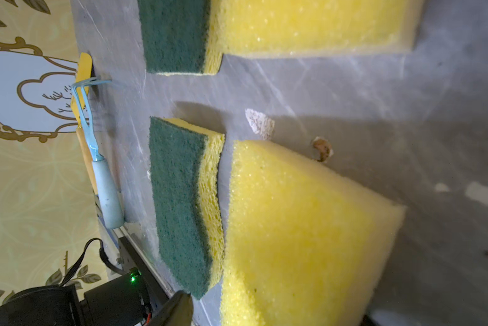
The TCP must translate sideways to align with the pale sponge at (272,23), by 5 mm right.
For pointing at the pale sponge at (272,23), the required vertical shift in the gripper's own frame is up.
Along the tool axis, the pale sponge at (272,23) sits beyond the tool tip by 25 mm.
